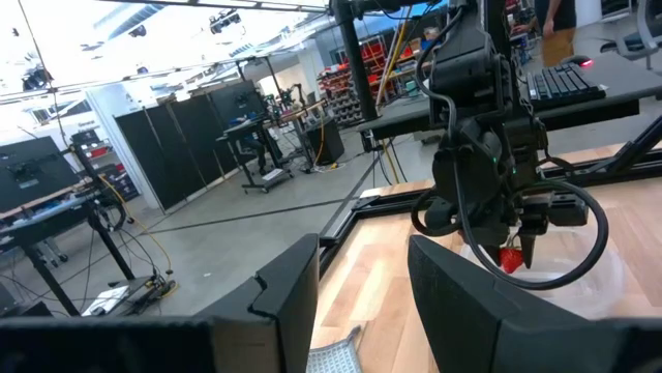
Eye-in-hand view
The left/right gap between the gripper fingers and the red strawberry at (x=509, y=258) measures 0.192 metres to the right.
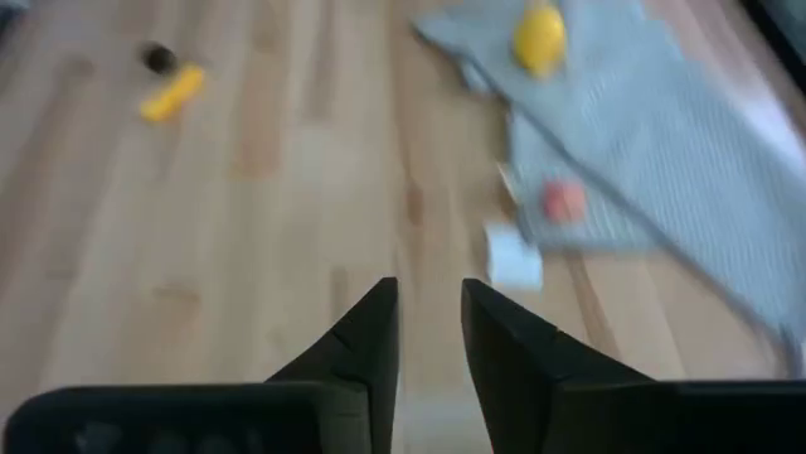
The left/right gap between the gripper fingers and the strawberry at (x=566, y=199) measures 0.107 metres to the right.
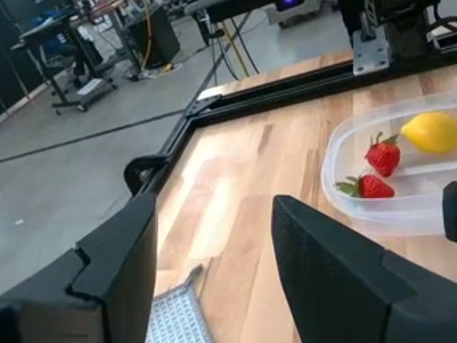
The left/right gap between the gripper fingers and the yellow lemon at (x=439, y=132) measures 0.256 metres to the right.
